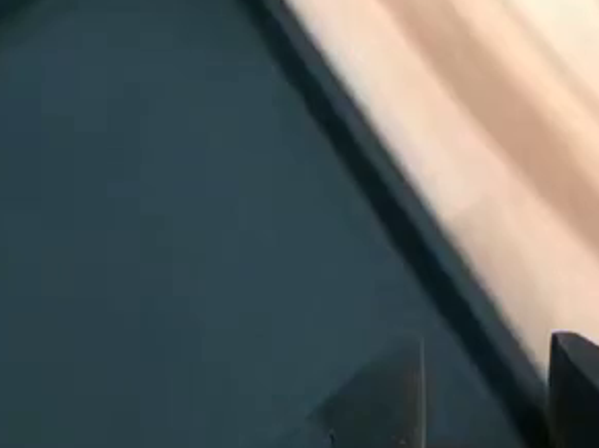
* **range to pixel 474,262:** 0.29 m
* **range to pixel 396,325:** 0.29 m
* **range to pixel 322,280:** 0.31 m
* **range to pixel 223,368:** 0.31 m
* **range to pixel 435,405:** 0.28 m
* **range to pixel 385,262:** 0.30 m
